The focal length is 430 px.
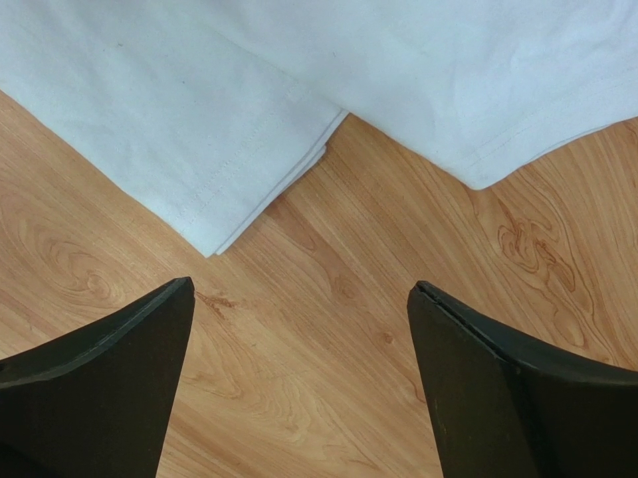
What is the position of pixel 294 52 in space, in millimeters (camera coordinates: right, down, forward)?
(-11, -86, 196)

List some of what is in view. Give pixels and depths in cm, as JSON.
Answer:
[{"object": "worktop", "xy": [350, 249], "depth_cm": 24.9}]

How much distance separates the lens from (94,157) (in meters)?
0.192

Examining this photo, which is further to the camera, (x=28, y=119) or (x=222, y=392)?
(x=222, y=392)

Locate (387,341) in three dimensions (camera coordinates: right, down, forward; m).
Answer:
(0.044, 0.067, 0.280)

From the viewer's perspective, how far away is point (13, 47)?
0.163 m

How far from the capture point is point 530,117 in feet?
0.769

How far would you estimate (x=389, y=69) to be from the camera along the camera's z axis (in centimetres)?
20.7

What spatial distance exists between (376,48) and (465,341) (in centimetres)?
15.5

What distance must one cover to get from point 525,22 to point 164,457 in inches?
13.00

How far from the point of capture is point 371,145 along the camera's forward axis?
0.750 feet

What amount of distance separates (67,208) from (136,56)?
8.2 cm

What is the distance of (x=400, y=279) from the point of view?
264 mm

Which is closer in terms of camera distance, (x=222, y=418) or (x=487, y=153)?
(x=487, y=153)

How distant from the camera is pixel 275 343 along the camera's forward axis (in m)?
0.261

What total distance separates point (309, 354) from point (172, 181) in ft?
0.448

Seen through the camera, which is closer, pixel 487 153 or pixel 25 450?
pixel 25 450

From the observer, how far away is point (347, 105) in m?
0.208
